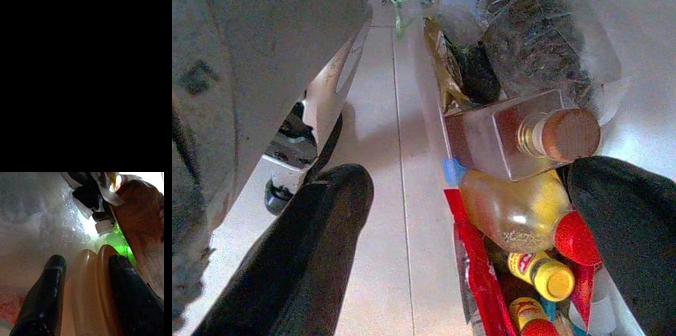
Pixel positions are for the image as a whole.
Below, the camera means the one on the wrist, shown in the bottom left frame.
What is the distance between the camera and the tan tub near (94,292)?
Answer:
0.077m
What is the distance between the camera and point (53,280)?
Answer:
0.071m
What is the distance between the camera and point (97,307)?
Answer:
0.072m
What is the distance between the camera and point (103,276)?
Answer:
0.082m
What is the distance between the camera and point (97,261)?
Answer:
0.091m
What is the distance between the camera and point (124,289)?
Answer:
0.068m
